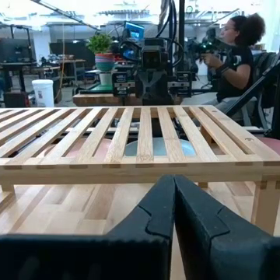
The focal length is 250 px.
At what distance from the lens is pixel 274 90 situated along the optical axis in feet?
2.533

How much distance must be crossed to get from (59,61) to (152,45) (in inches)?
201.60

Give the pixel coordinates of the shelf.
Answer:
[89, 136]

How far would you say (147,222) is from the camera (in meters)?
0.064

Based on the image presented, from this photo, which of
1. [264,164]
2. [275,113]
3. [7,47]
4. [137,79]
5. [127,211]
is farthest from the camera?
[7,47]

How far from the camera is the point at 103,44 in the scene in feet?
7.365

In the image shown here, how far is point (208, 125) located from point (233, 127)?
0.101ft

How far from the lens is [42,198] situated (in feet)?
1.602

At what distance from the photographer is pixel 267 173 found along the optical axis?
20.7 centimetres

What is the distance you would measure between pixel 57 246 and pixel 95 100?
180.2cm

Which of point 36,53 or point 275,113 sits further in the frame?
point 36,53

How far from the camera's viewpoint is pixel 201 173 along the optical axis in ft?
0.689

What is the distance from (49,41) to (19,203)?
17.508 ft

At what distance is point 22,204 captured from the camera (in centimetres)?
47.2

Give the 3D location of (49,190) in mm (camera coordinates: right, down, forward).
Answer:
(-183, 102, 519)

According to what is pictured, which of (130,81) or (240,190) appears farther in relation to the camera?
(130,81)

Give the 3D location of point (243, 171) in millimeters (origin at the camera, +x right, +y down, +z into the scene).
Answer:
(88, 27, 208)

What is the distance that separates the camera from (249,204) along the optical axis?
1.426 ft
